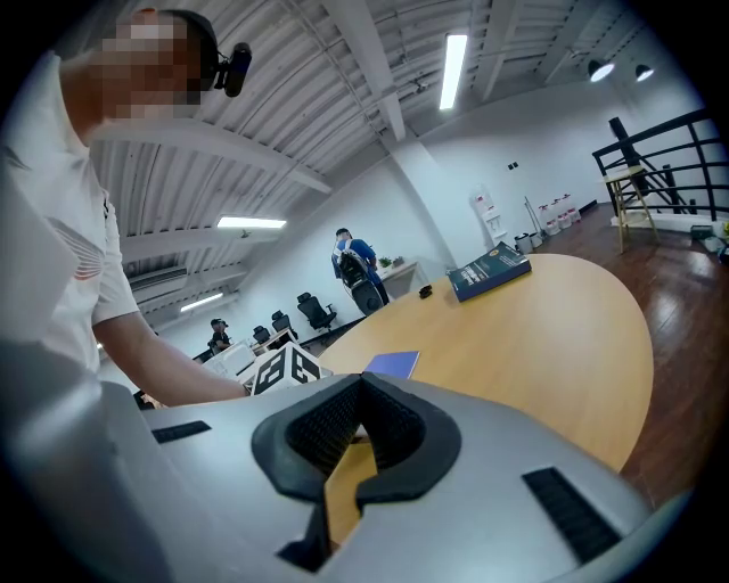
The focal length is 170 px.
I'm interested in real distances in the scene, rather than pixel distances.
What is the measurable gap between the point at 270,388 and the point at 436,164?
133.95 inches

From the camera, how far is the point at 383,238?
3.193 m

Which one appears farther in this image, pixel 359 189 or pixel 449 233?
pixel 359 189

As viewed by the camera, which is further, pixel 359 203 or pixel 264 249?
pixel 264 249

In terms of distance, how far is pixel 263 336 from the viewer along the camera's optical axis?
14.838 ft

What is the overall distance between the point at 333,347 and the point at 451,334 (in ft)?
1.851

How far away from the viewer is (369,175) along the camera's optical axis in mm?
2915

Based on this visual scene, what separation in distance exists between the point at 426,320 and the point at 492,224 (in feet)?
9.272

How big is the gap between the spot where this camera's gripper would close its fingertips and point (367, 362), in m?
0.430

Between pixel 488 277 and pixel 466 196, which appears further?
pixel 466 196

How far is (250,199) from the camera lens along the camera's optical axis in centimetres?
242.9

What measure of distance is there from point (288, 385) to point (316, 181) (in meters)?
3.209

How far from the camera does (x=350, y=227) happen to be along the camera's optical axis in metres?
3.309

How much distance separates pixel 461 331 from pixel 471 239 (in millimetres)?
2889

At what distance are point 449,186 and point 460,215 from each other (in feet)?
1.741

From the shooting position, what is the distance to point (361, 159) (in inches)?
111.23

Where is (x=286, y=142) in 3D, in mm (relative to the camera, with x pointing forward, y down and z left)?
(1793, -1970, 1004)

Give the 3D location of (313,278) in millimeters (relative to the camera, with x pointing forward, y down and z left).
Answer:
(3890, -250, 1095)

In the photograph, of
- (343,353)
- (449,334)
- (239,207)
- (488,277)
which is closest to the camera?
(449,334)

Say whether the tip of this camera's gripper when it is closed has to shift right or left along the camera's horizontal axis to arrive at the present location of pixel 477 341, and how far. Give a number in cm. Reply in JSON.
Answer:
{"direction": "right", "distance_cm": 25.3}

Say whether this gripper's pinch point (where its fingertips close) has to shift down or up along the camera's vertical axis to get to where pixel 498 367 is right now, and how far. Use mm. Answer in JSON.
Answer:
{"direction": "down", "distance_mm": 76}

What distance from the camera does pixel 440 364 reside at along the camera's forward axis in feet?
1.055

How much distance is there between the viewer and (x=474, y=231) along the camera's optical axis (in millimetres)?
2585

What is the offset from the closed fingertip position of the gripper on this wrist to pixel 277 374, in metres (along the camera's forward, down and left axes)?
(0.058, 0.039, 0.083)

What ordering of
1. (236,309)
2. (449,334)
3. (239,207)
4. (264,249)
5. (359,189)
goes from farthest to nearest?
(236,309), (264,249), (359,189), (239,207), (449,334)

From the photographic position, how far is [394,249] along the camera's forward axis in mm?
3191

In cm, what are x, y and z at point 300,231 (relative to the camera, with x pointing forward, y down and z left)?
(363.8, -129.1, 136.9)
